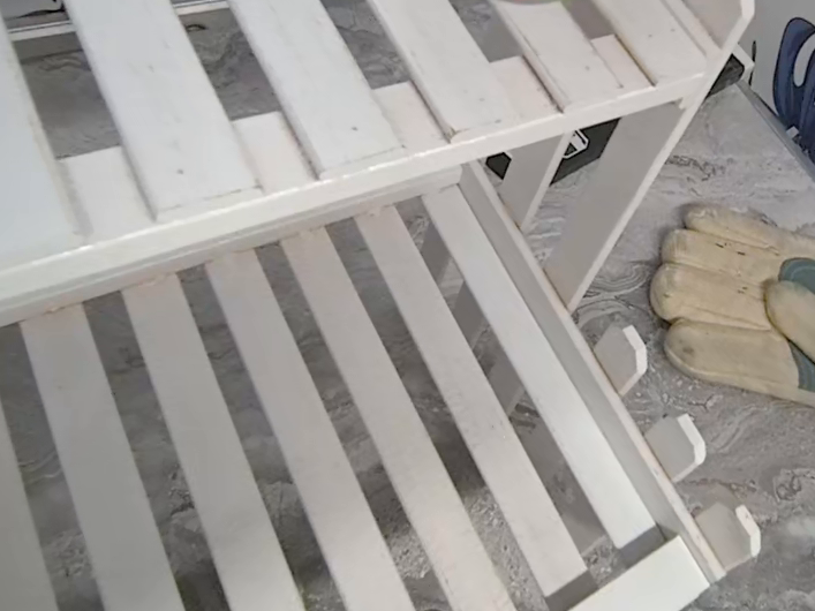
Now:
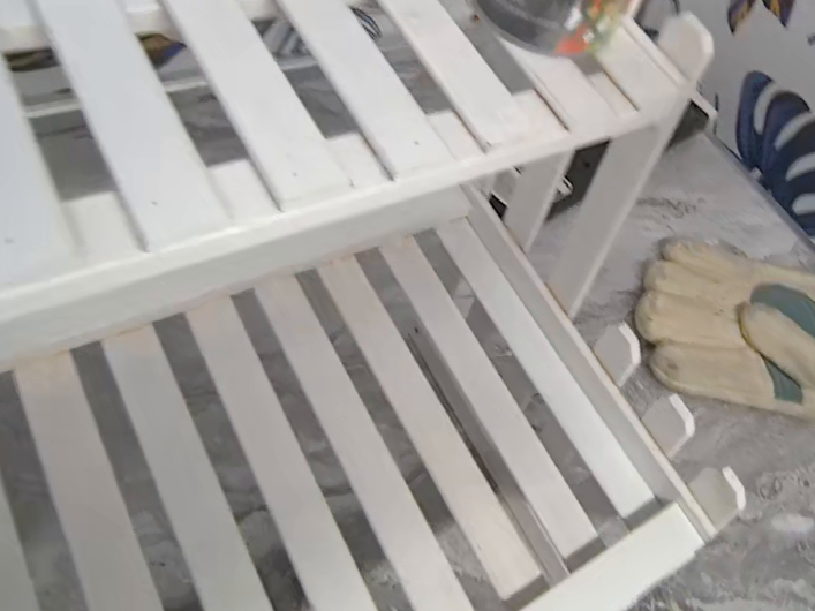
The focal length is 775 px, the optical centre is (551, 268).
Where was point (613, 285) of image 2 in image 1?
[629, 254]
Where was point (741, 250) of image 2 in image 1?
[772, 219]
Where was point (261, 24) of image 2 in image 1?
out of view
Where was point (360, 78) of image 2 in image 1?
[291, 36]
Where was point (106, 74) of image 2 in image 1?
out of view
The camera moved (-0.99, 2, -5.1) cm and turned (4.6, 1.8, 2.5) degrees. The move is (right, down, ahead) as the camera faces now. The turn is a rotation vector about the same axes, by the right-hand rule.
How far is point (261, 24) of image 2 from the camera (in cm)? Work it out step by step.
Same point in image 1: out of view, so can't triangulate
Depth by eye ≈ 24.9 cm
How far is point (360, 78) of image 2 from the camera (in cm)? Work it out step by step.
Same point in image 1: (291, 36)
Lens distortion: small, but non-square pixels can throw off triangulation
Depth by eye ≈ 22.7 cm
